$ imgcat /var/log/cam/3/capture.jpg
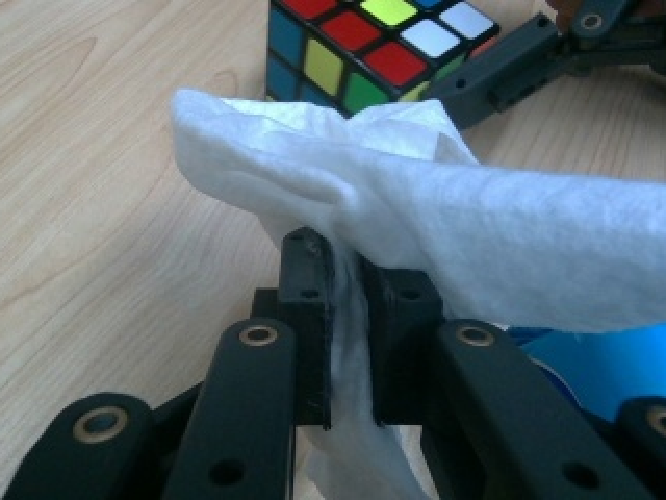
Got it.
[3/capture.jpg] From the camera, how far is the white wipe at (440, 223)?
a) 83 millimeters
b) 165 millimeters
a) 83 millimeters

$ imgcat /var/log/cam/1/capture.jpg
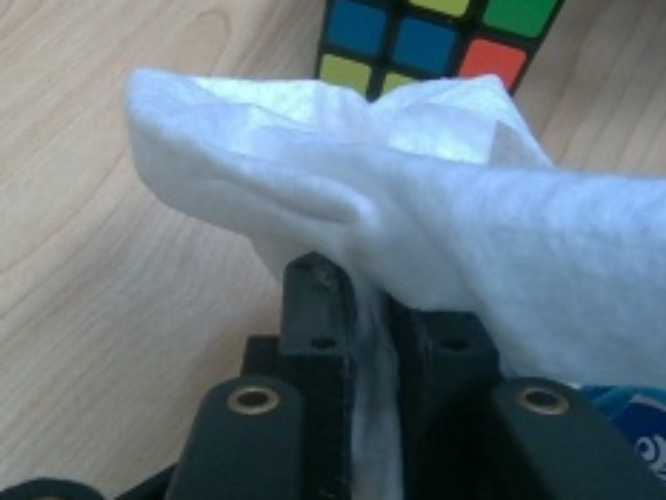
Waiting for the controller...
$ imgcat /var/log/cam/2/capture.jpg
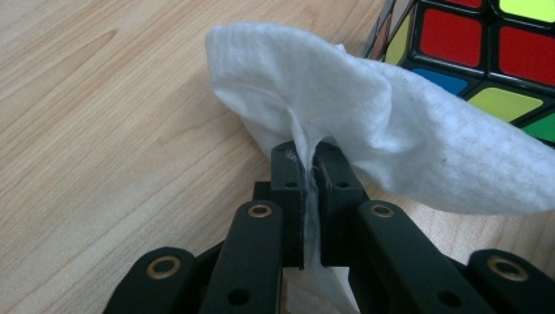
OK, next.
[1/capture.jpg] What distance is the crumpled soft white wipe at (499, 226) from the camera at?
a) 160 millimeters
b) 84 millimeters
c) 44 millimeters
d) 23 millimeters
b) 84 millimeters

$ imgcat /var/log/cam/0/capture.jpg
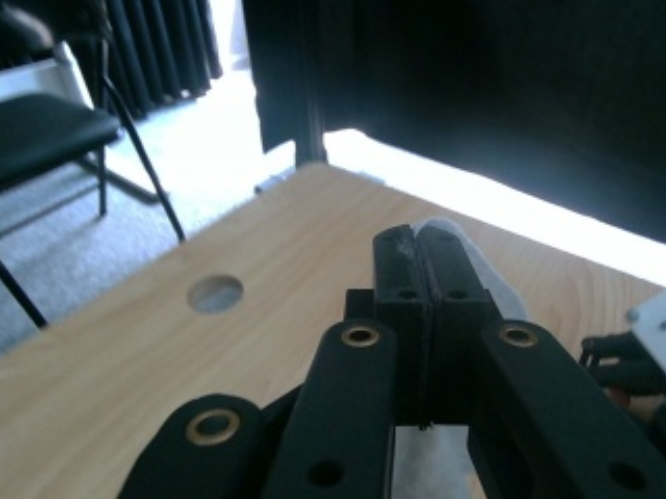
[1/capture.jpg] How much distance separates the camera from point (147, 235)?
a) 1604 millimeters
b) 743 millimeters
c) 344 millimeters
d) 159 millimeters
d) 159 millimeters

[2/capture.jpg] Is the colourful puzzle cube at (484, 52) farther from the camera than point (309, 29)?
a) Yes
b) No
b) No

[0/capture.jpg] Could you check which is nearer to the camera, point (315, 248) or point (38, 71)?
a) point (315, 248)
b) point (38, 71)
a) point (315, 248)

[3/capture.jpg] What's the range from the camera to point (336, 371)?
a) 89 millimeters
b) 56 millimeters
a) 89 millimeters

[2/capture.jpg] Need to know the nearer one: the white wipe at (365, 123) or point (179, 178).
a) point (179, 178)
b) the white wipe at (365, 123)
b) the white wipe at (365, 123)

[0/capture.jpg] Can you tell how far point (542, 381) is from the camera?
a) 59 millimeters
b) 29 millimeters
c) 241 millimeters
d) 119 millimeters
a) 59 millimeters

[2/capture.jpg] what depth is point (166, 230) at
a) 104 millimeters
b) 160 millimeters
a) 104 millimeters

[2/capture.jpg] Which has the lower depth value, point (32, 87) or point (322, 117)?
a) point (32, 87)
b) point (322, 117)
b) point (322, 117)

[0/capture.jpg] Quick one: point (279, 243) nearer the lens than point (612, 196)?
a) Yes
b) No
a) Yes

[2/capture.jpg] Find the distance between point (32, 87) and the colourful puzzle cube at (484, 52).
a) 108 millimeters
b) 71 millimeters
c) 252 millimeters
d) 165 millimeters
d) 165 millimeters

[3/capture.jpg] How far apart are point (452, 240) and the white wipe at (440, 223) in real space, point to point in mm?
4 millimeters

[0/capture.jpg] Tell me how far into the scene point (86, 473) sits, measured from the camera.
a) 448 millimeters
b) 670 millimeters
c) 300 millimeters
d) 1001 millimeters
c) 300 millimeters

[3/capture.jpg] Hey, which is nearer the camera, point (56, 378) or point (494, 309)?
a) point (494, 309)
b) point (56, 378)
a) point (494, 309)

